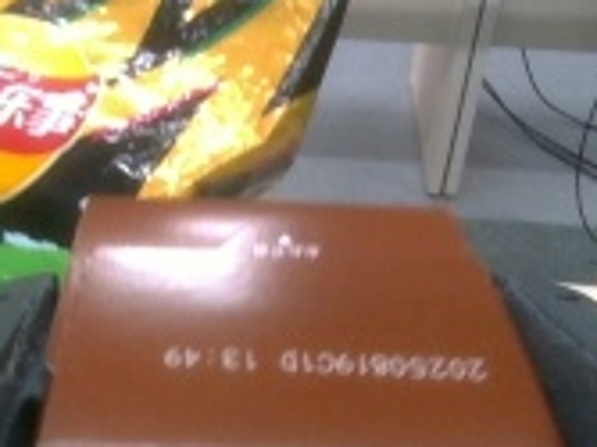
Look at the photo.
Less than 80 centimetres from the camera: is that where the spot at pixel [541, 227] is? No
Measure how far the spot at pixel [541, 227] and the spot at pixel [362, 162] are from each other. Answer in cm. The vector from the spot at pixel [541, 227] to the spot at pixel [362, 162] has a length of 40.3 centimetres.
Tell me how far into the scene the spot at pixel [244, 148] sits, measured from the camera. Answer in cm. Along the camera's viewing axis, the spot at pixel [244, 148] is 18.6 centimetres out.
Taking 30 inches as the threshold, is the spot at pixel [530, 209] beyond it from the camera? Yes
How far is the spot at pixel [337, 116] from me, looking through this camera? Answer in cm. Along the camera's viewing axis, the spot at pixel [337, 116] is 195.5 centimetres out.
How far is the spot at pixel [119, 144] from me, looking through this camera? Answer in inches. The camera sees the spot at pixel [119, 144] at a depth of 7.4 inches.
